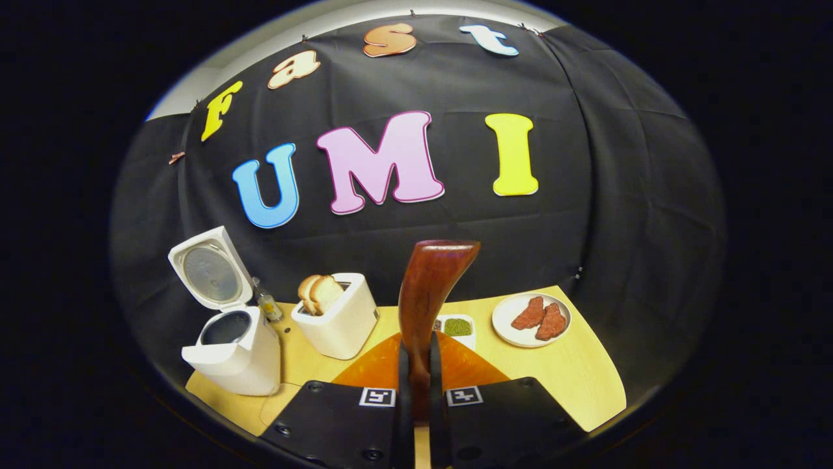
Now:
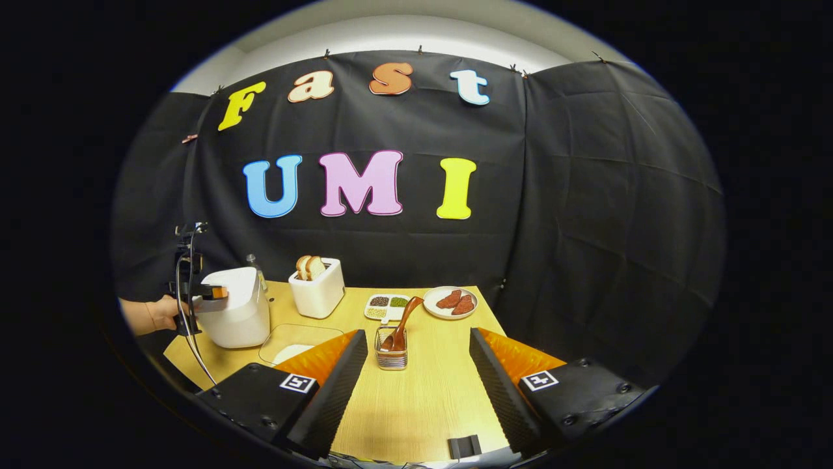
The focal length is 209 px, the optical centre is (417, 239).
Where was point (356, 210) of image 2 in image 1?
[379, 199]
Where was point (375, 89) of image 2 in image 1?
[373, 52]
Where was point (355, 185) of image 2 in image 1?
[370, 165]
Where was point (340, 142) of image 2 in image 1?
[339, 115]
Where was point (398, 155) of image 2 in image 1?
[424, 116]
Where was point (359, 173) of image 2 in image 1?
[374, 148]
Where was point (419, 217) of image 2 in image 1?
[469, 197]
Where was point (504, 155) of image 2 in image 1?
[560, 109]
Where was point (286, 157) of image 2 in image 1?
[276, 150]
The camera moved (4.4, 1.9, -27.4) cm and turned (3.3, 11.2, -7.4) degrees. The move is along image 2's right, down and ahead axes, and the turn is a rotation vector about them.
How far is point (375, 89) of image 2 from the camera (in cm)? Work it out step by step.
Match in image 1: (373, 52)
Lens distortion: too large to triangulate
Depth ≈ 72.6 cm
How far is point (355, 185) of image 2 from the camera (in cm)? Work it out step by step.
Match in image 1: (370, 165)
Lens distortion: too large to triangulate
Depth ≈ 84.1 cm
